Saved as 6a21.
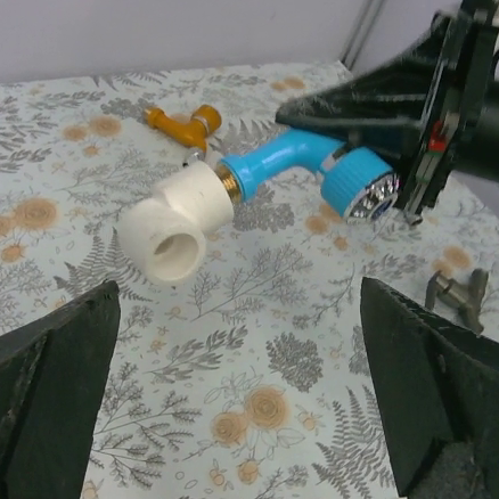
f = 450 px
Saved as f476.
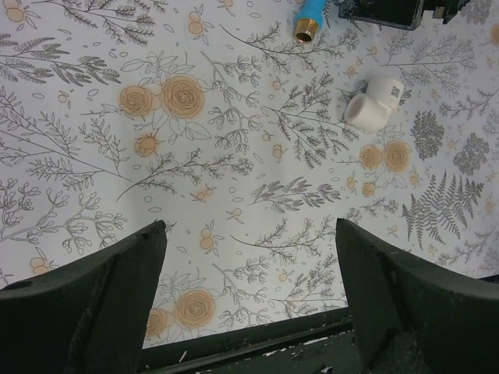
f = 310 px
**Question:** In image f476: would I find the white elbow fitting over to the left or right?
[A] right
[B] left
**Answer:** [A]

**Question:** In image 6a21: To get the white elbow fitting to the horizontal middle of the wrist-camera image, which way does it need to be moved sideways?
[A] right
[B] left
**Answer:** [A]

